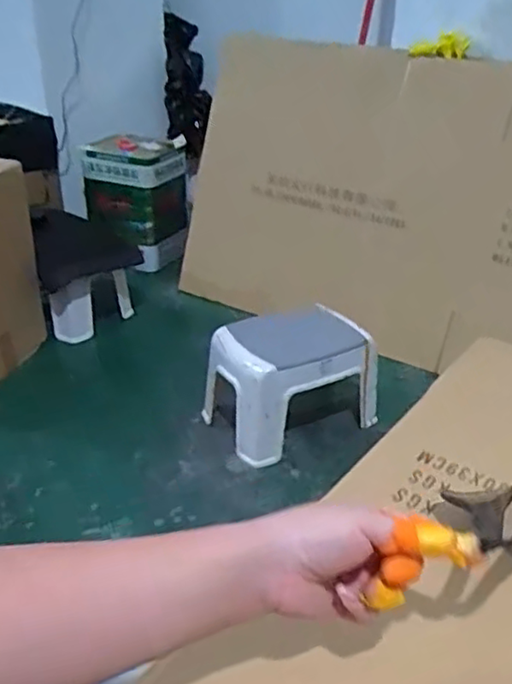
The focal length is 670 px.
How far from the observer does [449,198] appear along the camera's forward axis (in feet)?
4.874

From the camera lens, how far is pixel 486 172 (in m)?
1.436

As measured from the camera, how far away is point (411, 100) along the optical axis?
4.804 ft

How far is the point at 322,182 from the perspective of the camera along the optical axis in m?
1.667

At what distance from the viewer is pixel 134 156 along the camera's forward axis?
5.747 ft

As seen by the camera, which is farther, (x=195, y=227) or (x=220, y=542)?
(x=195, y=227)

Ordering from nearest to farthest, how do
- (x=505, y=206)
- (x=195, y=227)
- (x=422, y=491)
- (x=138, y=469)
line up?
(x=422, y=491) < (x=138, y=469) < (x=505, y=206) < (x=195, y=227)

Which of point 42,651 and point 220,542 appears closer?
point 42,651

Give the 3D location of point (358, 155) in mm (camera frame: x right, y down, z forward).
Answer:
(239, -433, 1571)

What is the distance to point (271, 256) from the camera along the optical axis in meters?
1.760

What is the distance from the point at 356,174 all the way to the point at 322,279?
0.275 m

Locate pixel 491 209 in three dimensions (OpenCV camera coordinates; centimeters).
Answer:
(51.6, -28.8, 145.7)

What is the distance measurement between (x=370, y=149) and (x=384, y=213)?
0.147 metres

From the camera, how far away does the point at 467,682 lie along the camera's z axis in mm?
447

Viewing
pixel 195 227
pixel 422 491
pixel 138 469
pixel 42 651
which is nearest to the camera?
pixel 42 651

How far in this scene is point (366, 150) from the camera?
5.072 feet

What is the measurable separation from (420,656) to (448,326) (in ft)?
3.997

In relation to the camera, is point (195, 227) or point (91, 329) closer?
point (91, 329)

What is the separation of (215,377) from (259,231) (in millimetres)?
604

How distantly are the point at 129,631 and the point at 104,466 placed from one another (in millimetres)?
855

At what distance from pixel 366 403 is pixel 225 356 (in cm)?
33.5

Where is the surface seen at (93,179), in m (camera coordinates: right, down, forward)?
(-0.416, -0.417, 1.769)

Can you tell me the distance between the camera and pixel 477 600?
1.682 feet
